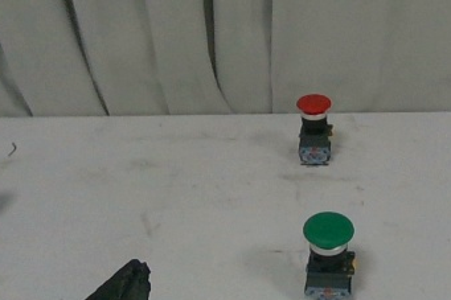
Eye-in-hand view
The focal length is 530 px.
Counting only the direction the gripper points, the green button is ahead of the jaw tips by 231 mm.
